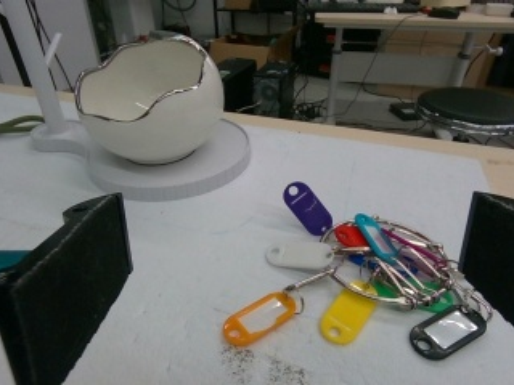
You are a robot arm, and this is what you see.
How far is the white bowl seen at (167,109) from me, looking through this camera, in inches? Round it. about 11 inches
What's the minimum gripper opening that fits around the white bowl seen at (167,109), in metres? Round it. about 0.12 metres
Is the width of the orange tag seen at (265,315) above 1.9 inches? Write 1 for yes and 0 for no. 0
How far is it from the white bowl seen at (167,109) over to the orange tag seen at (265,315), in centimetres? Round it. about 17 centimetres
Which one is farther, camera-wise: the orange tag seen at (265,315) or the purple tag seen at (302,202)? the purple tag
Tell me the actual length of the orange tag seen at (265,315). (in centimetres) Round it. about 5 centimetres
